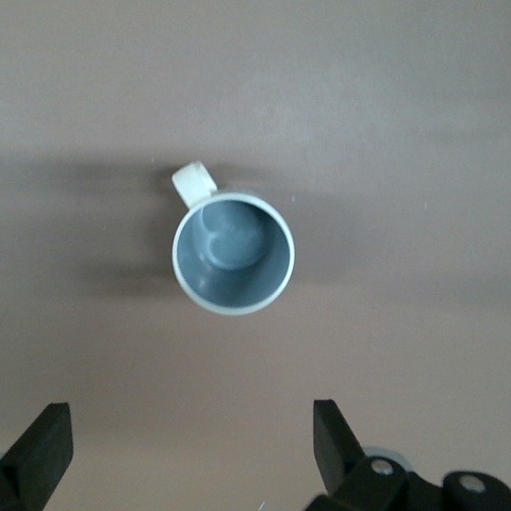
Before grasping the cup, should you move the gripper right?
(A) Yes
(B) No
A
how much further does the gripper need to advance to be level with the cup
(A) 10.6cm
(B) 5.4cm
(C) 40.6cm
(D) 20.7cm
D
Relative to the claw's center line in the wrist camera, how far up or down is the cup?
(A) 4.7cm up
(B) 4.7cm down
A
